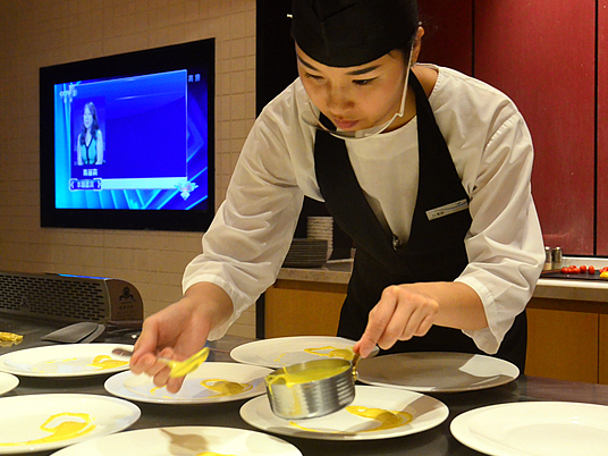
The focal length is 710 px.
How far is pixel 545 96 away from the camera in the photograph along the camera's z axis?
3.15 m

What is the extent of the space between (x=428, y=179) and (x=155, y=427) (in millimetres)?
729

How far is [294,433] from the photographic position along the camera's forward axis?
2.86ft

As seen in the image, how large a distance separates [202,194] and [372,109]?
2.75 metres

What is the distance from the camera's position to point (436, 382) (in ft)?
3.66

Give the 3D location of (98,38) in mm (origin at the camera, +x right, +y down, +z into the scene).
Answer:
(-1282, -1186, 4448)

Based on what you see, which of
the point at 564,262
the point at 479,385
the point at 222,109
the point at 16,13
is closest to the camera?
the point at 479,385

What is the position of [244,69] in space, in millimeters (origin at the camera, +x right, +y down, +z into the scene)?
(-308, -821, 3664)

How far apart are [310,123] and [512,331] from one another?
656 millimetres

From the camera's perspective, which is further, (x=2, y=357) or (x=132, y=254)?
(x=132, y=254)

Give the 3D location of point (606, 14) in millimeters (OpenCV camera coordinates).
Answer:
(1306, -924, 2971)

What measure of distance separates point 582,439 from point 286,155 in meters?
0.87

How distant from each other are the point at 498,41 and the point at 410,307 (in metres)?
2.59

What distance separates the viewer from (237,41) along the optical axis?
12.1ft

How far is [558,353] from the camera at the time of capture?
7.87ft

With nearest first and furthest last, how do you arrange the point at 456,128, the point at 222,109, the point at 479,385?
the point at 479,385, the point at 456,128, the point at 222,109

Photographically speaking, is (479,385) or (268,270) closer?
(479,385)

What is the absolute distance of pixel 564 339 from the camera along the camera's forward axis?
2.39 metres

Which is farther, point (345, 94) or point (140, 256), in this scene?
point (140, 256)

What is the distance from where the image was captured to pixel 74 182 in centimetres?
458

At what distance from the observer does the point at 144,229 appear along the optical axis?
416 centimetres

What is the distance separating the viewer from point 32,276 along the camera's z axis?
6.37 ft

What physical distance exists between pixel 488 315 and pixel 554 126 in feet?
7.28
